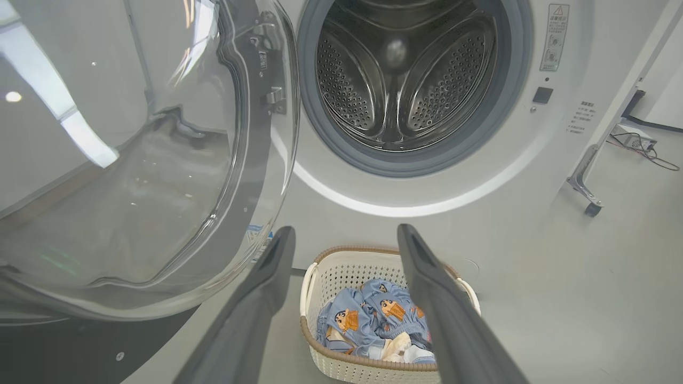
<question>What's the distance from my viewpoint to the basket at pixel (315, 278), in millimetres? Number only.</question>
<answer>472</answer>
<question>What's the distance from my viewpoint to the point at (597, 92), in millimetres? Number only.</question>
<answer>333</answer>
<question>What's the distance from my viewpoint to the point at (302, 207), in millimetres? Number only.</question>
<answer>506</answer>
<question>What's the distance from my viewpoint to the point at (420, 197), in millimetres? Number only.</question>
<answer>489</answer>
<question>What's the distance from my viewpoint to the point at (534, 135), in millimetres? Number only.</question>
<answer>395</answer>
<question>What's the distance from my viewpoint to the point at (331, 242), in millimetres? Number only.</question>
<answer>555</answer>
